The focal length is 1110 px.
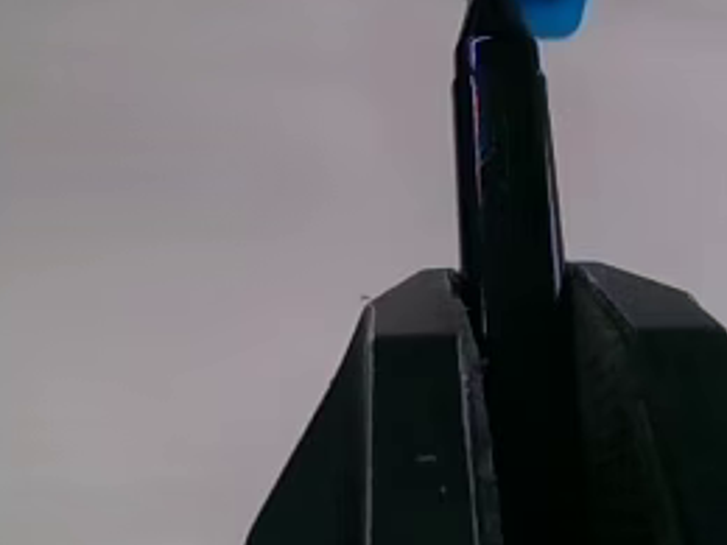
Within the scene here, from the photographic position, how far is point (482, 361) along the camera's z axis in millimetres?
88

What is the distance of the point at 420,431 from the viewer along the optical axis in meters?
0.07

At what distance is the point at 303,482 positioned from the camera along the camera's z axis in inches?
2.80

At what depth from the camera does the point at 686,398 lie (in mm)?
70

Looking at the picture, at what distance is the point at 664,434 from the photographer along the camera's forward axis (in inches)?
2.64

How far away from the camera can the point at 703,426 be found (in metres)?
0.07

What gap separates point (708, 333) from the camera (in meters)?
0.08

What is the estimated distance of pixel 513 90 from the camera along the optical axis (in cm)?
10.5

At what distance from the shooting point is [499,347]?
3.50 inches
